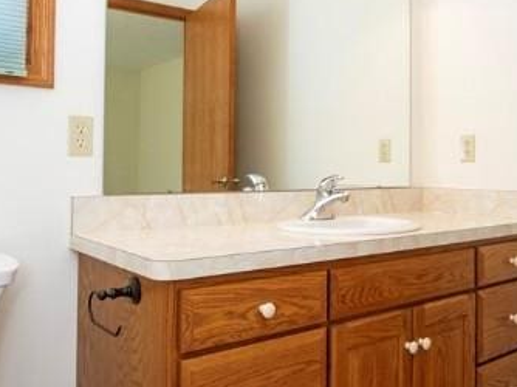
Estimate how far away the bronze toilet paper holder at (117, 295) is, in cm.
120.9
